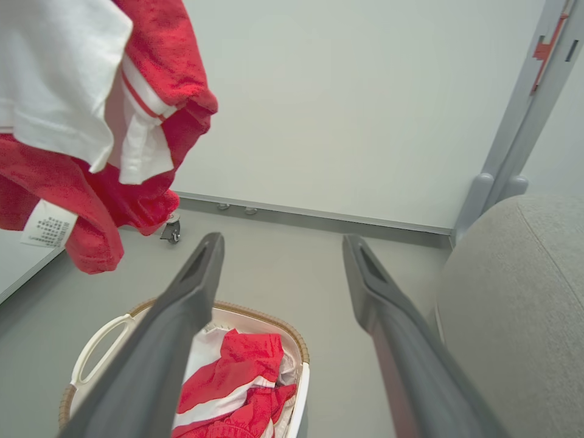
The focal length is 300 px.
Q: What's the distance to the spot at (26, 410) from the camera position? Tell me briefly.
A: Estimated at 0.468 metres.
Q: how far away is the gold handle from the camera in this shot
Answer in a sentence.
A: I can't tell, because I don't see any gold handle.
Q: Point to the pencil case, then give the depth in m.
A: I don't see any pencil case in this image.
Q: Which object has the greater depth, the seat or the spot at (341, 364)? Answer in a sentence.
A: The spot at (341, 364) is more distant.
